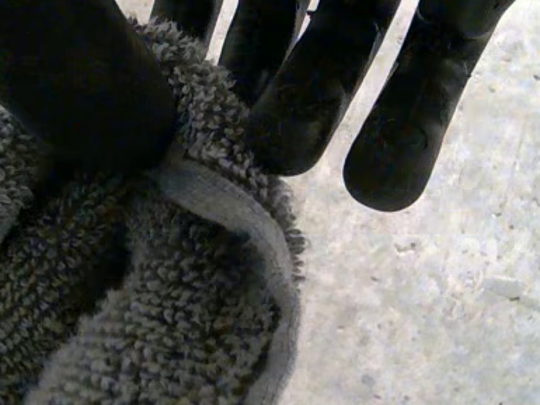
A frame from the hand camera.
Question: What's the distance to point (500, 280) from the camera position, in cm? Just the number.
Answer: 67.7

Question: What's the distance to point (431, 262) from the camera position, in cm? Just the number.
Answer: 69.4

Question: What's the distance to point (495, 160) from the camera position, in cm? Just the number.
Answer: 71.6

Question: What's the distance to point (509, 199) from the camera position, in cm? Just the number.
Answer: 70.1

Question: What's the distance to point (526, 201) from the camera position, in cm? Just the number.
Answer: 69.7

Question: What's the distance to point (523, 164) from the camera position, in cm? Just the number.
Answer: 71.0

